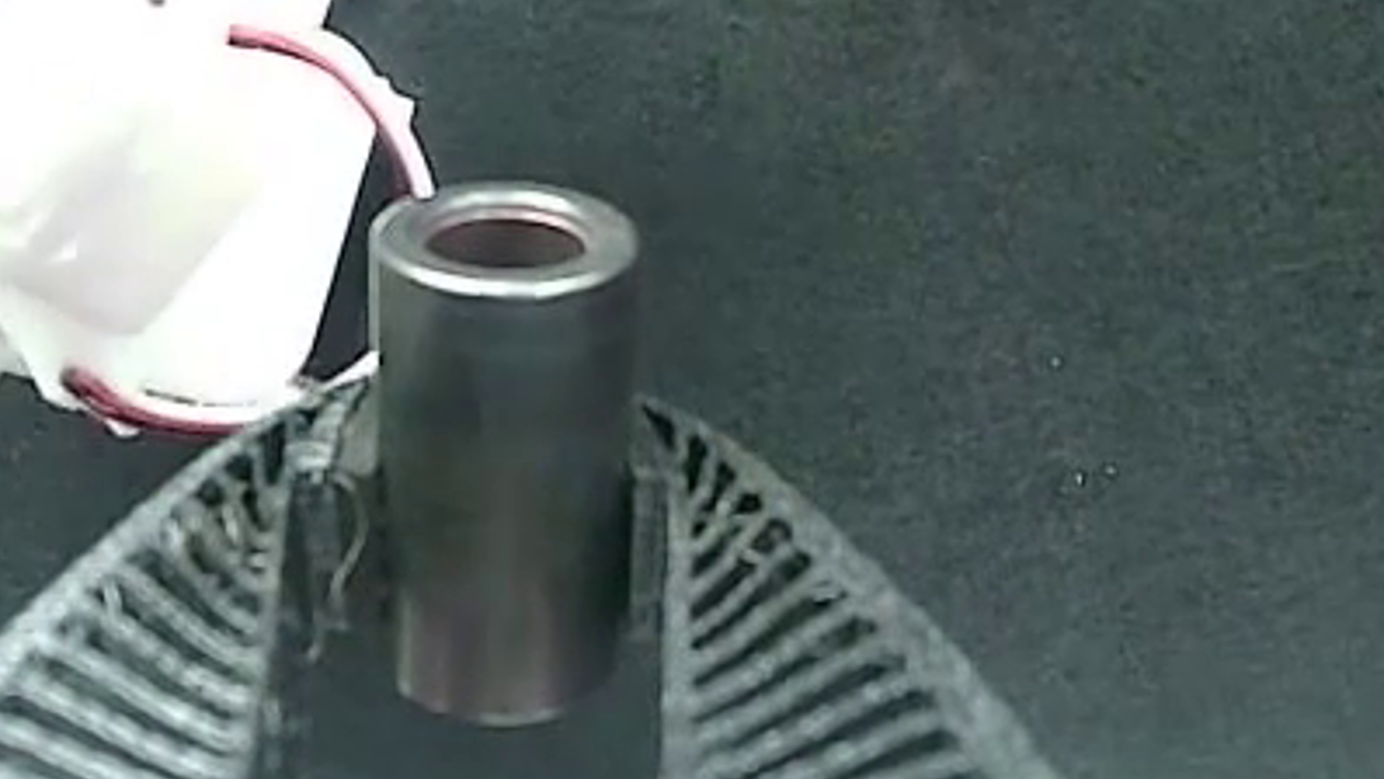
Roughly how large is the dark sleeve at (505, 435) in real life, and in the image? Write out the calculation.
Physical span ~ 4.1 cm
Edge pixels: (505, 182), (505, 725)
Span in pixels = 725 - 182 = 543 px
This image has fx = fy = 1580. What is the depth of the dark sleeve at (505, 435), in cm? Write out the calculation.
Depth = focal length * physical span / span in pixels = 1580 * 4.1 / 543 = 11.9 cm
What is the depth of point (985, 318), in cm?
28.0
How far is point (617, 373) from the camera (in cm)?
11.3
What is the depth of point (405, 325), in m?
0.110
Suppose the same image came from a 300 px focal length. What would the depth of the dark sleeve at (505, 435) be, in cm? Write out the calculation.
Depth = focal length * physical span / span in pixels = 300 * 4.1 / 543 = 2.3 cm
